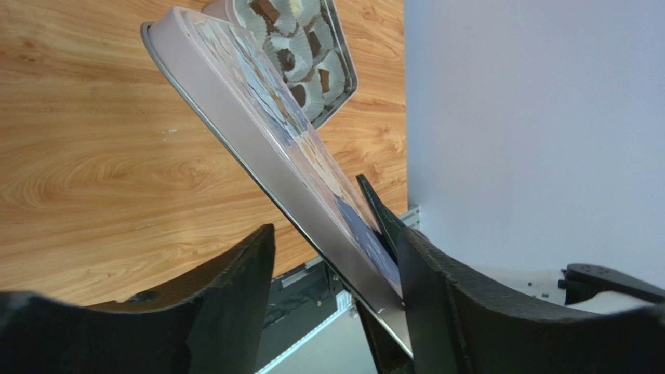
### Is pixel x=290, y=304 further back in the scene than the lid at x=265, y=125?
yes

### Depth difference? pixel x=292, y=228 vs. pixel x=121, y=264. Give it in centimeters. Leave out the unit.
19.0

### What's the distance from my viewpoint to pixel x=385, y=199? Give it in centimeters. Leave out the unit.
75.2

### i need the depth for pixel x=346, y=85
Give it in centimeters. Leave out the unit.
54.0

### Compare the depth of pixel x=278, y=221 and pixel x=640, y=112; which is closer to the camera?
pixel x=278, y=221

